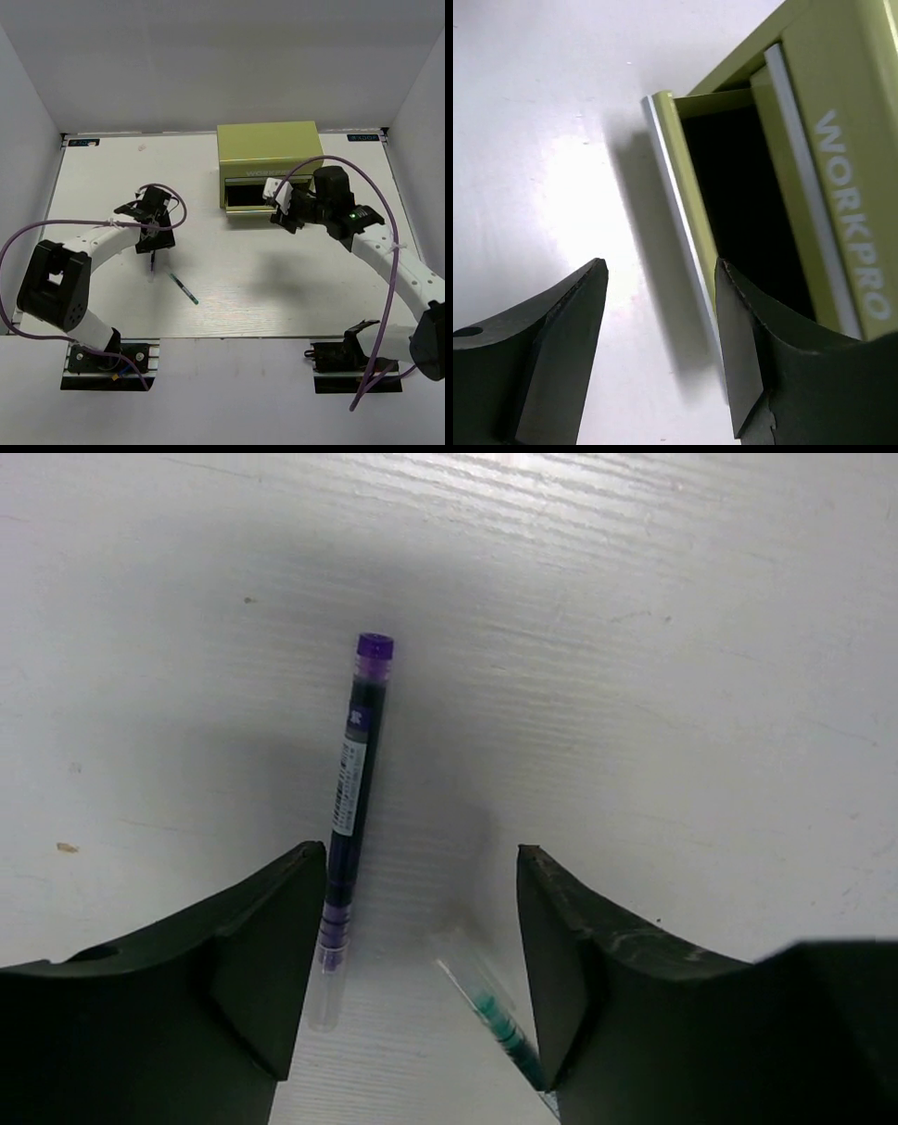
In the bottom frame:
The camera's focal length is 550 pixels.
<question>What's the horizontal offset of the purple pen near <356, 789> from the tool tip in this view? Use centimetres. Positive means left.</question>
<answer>+2</answer>
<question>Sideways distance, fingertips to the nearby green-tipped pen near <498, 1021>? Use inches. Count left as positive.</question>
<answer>-1</answer>
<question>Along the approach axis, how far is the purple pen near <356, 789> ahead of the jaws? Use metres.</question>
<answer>0.02</answer>
